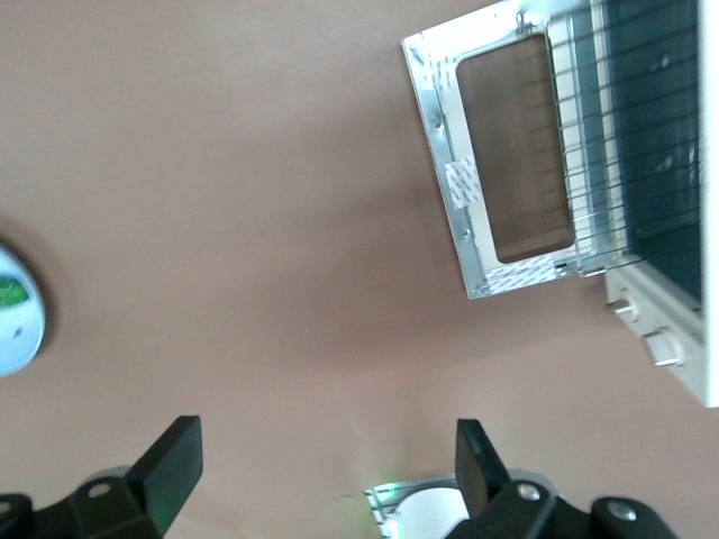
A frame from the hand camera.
Query: What depth would a depth sensor at the camera report for the spot at pixel (64, 356) in millimetres? Reply in plain English.
Result: It's roughly 598 millimetres from the lens.
Query: Need depth of the spot at pixel (624, 286) from the camera. (in millimetres) Reply in plain English.
Result: Roughly 447 millimetres from the viewpoint.
Query: What's the spatial distance between the spot at pixel (363, 118) and the lowered door located at (494, 168) in millimetres? Reply in plain English.
Result: It comes to 156 millimetres.
Query: Work out how far the spot at pixel (128, 116) is from the spot at pixel (261, 69). (in millimetres) Reply in plain English.
Result: I'd say 155 millimetres.
